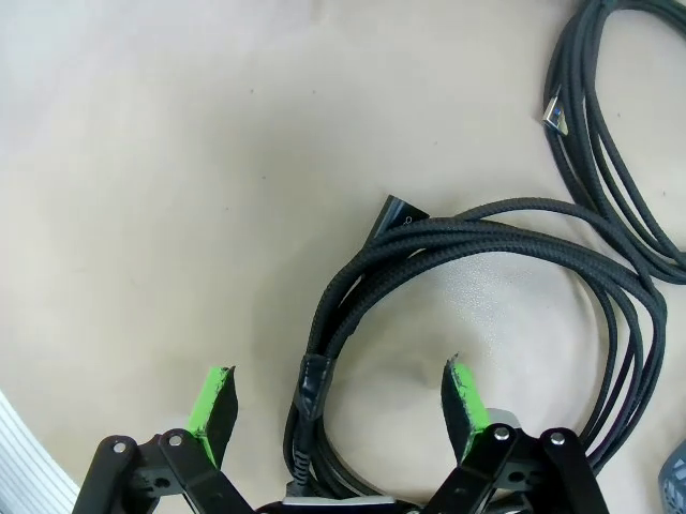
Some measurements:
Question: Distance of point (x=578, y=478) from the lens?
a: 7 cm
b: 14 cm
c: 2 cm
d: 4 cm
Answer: a

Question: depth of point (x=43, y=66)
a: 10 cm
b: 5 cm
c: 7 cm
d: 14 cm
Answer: d

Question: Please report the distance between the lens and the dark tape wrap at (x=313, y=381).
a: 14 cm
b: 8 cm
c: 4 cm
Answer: a

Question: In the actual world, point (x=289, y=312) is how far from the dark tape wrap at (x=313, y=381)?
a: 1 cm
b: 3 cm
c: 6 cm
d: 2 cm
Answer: b

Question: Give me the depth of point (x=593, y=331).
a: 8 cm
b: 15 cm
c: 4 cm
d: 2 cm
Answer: b

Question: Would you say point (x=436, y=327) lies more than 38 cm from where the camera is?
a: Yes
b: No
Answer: b

